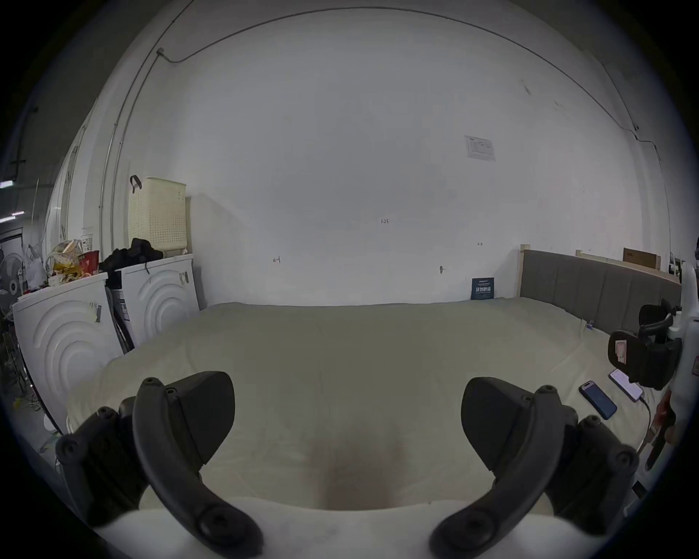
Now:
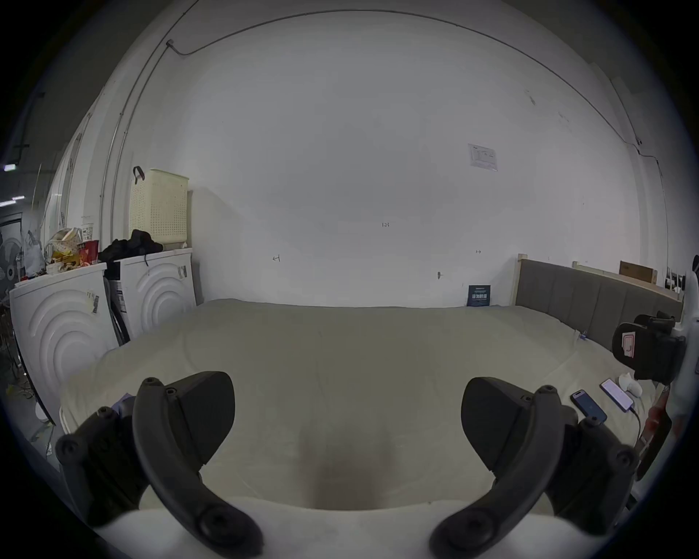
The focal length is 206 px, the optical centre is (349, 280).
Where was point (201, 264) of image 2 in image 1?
[202, 269]
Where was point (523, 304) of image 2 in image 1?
[528, 296]
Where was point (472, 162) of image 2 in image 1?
[469, 154]
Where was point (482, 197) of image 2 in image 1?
[482, 188]
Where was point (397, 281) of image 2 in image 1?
[399, 277]
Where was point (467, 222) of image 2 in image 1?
[467, 215]
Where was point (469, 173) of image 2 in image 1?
[467, 164]
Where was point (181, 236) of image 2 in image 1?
[181, 242]
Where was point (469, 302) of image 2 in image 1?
[472, 295]
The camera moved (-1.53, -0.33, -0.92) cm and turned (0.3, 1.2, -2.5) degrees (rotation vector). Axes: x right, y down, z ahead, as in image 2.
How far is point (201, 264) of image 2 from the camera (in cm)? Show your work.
Match in image 1: (202, 269)
Lens distortion: too large to triangulate
Depth by eye ≈ 122.8 cm
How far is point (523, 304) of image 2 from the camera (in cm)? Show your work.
Match in image 1: (528, 296)
Lens distortion: too large to triangulate
Depth by eye ≈ 99.3 cm
